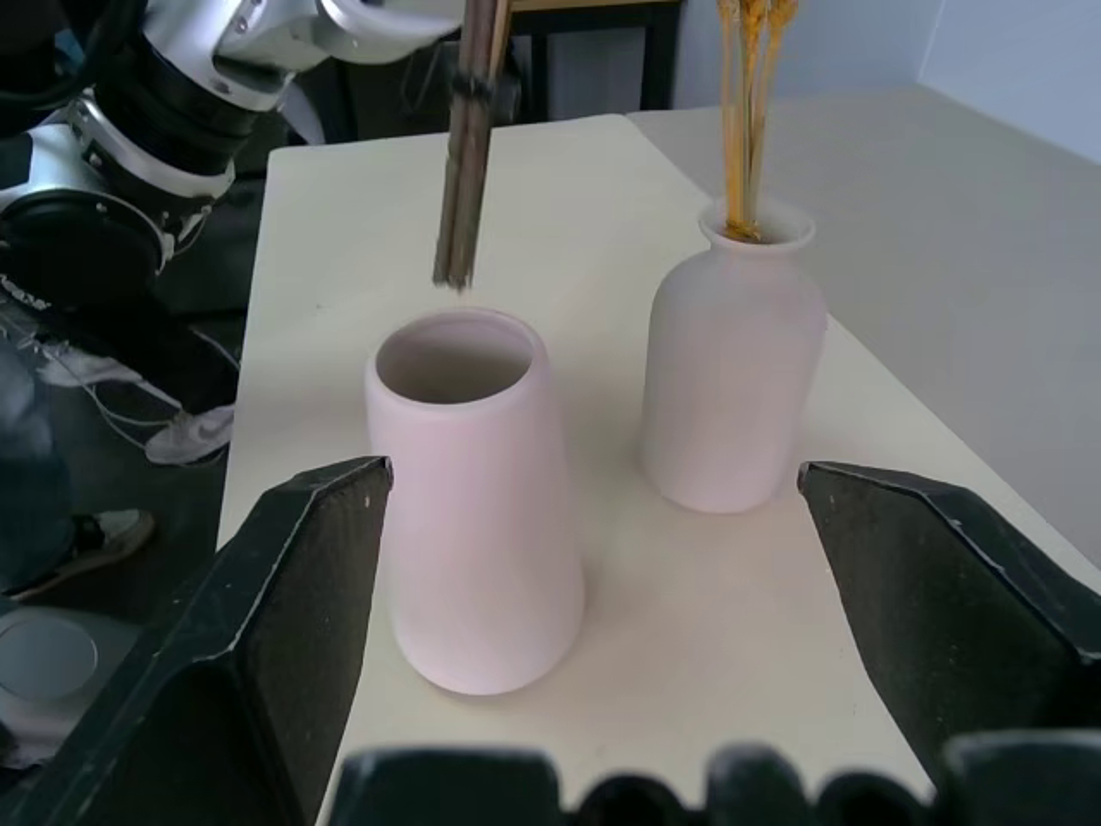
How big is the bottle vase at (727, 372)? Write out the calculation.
Physical size ≈ 14.5 cm
Opposite edges: (698, 509), (764, 201)
Size in the image = √((764 − 698)² + (509 − 201)²) = 315 px
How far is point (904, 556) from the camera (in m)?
0.08
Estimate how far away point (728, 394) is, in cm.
28.9
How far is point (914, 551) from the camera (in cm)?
7.6
